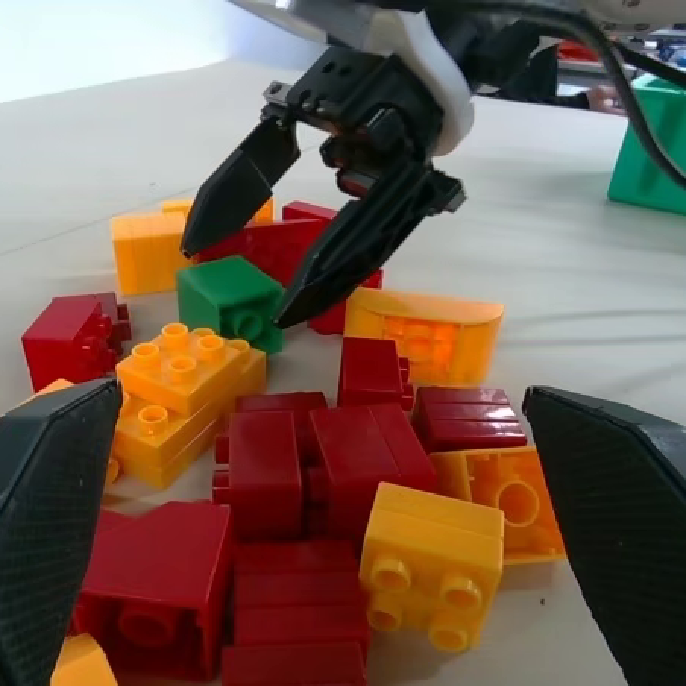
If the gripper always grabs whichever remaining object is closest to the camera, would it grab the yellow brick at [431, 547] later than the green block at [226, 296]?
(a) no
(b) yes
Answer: (a)
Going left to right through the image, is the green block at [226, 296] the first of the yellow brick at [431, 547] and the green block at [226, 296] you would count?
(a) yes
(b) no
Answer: (a)
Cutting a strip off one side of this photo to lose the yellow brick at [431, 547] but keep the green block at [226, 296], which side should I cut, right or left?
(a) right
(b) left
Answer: (a)
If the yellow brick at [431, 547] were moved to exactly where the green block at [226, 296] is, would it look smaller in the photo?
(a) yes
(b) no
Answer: (a)
